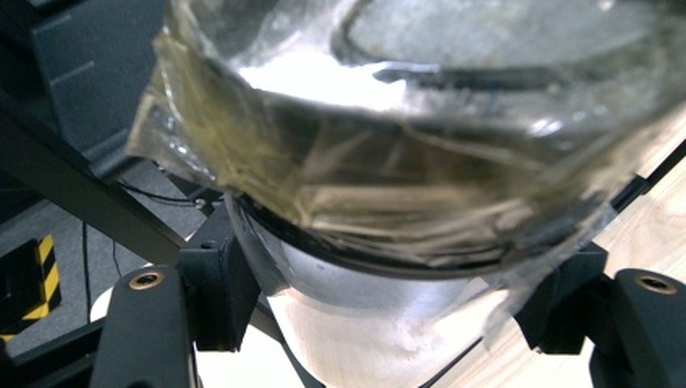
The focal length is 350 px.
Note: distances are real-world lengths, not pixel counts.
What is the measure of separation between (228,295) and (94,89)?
90mm

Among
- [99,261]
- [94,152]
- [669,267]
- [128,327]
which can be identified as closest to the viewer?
[128,327]

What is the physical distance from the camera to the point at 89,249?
121.8 centimetres

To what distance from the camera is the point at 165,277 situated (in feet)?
0.225

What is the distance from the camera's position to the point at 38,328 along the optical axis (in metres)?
1.082

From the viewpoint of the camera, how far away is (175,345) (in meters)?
0.054

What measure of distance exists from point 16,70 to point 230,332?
1.888 meters

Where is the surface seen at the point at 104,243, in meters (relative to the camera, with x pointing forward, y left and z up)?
(1.221, 0.837, -0.172)

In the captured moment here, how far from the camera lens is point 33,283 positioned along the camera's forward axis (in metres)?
1.167

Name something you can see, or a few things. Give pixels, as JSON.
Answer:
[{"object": "jar", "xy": [405, 162]}]

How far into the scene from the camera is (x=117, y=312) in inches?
2.33

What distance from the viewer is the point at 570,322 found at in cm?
7.6

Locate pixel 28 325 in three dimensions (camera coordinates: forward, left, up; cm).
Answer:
(108.4, 97.8, -40.8)

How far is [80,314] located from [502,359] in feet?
4.134

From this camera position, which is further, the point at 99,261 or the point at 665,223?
the point at 99,261

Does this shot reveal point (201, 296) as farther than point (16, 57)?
No

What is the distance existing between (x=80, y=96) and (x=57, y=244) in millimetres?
1490

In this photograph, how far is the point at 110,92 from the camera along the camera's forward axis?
0.371 feet
